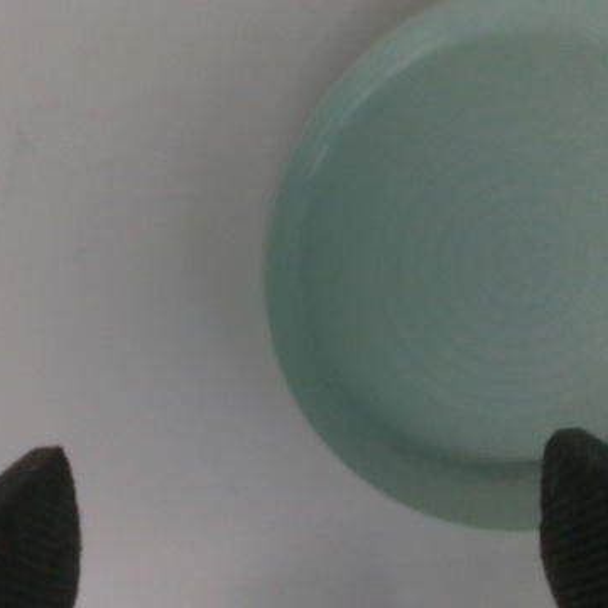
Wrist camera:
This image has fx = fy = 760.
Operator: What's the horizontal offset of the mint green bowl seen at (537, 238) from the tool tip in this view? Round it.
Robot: 8 cm to the right
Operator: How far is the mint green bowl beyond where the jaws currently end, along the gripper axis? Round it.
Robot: 16 cm
